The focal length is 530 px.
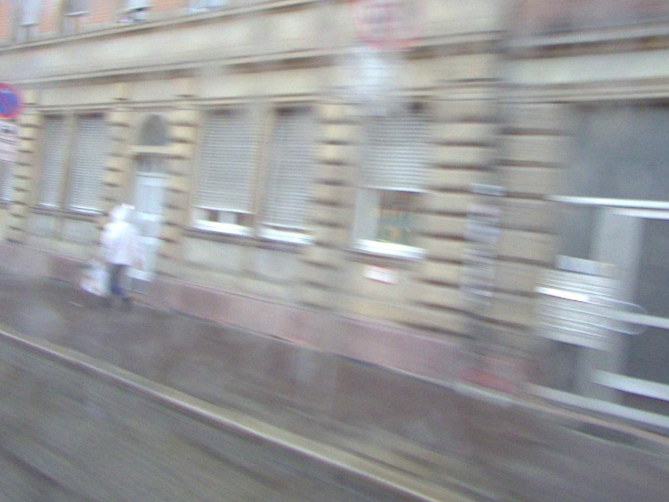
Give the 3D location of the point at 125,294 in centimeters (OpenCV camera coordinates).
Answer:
(-331, 67, 866)

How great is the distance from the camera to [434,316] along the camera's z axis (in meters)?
6.52

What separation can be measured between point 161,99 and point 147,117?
580 millimetres

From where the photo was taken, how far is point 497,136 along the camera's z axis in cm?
618

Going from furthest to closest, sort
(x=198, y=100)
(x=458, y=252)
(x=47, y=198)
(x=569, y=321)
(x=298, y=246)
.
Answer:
(x=47, y=198) > (x=198, y=100) > (x=298, y=246) > (x=458, y=252) > (x=569, y=321)

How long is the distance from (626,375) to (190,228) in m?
6.88

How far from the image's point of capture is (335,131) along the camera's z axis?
7.54m

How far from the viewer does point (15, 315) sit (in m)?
7.45

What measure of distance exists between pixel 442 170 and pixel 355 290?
78.9 inches

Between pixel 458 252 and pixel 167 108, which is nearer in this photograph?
pixel 458 252

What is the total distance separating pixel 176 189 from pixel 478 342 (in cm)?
587

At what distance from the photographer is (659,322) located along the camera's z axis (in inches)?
213

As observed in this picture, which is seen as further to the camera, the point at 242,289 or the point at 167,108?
the point at 167,108

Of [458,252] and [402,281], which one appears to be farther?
[402,281]

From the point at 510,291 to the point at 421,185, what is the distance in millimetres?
1862

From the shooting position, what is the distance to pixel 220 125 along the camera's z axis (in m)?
9.32

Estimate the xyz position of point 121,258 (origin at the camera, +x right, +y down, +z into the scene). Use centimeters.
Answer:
(-342, 12, 877)

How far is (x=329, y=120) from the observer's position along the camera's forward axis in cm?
766

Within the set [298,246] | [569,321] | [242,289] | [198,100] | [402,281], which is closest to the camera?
[569,321]

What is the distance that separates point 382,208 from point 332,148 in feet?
3.56

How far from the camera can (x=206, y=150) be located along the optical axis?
9457 mm

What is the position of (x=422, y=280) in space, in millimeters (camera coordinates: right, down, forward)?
(1128, 362, 6776)

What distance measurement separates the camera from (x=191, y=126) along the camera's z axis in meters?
9.32
